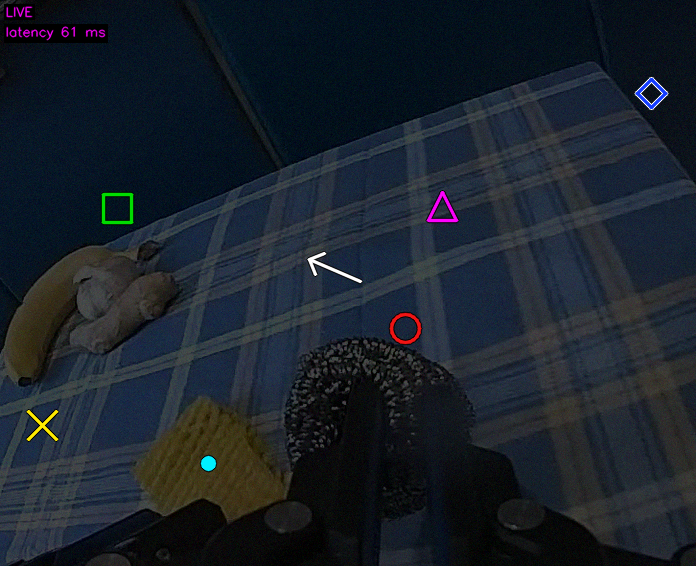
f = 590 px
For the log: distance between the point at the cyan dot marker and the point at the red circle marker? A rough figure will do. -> roughly 11 centimetres
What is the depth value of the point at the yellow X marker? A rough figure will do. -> 36 centimetres.
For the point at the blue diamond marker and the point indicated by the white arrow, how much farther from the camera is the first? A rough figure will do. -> Close to 43 centimetres.
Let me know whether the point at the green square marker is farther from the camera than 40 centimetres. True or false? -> True
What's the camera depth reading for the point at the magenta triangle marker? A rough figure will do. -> I'd estimate 34 centimetres.
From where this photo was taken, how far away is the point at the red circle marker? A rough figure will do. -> 28 centimetres from the camera.
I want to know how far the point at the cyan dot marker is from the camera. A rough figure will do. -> Roughly 26 centimetres from the viewpoint.
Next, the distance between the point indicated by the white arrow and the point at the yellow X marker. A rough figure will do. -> Just about 22 centimetres.
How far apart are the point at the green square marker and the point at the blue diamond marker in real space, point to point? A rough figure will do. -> approx 77 centimetres
